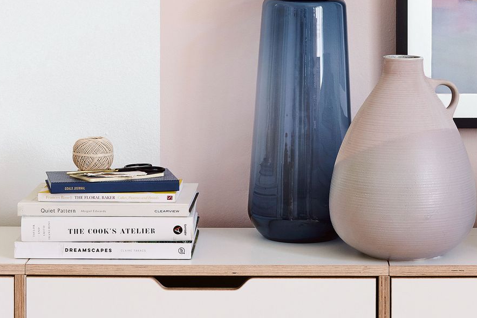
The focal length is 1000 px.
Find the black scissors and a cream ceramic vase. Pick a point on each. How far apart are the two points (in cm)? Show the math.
Black scissors: at (125, 169), depth ≈ 161.4 cm
Cream ceramic vase: at (403, 170), depth ≈ 148.3 cm
Offset across the image ≈ 44.1 cm
Depth offset = 161.4 - 148.3 = 13.1 cm
Straight-line distance = √(offset across the image² + depth offset²) = √(44.1² + 13.1²) = 46.0 cm
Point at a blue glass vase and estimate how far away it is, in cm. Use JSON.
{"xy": [299, 106], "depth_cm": 160.4}
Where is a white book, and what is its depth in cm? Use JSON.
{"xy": [104, 249], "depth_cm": 153.7}
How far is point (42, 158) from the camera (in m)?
1.770
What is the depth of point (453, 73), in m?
1.745
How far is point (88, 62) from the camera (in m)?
1.752
